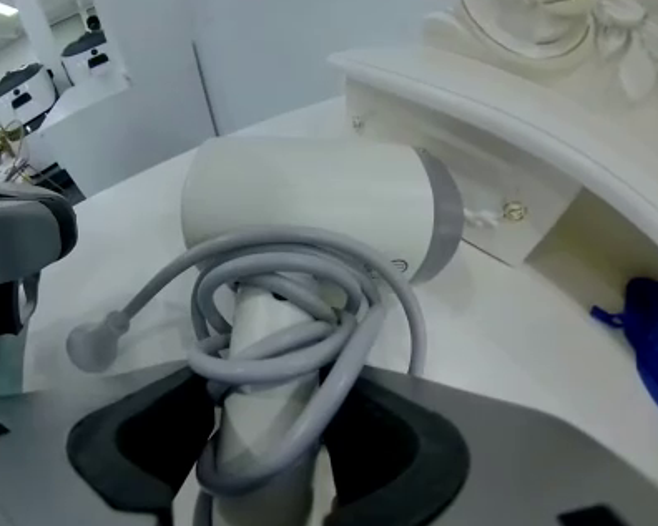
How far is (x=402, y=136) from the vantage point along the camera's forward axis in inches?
6.24

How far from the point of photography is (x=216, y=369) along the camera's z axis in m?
0.07

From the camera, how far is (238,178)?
80 millimetres

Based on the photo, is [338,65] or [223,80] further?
[223,80]

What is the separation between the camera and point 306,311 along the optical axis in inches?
3.41

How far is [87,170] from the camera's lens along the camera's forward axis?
0.58 meters

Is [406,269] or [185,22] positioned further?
[185,22]

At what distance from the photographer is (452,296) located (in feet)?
0.49

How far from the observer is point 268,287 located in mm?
83

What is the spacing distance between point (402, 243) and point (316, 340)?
5.1cm

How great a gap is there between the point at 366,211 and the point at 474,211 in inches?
3.82

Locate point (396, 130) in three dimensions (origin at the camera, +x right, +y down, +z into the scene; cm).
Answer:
(4.9, -8.8, 15.9)

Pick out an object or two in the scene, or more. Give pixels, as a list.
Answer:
- pale table [529, 349]
- grey cord [373, 297]

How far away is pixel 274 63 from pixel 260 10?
0.11 meters

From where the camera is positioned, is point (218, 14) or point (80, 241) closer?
point (80, 241)

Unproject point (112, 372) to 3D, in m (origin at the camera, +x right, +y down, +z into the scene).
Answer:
(-0.121, 0.069, 0.106)

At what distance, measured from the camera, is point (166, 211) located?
182mm

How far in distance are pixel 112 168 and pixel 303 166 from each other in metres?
0.99
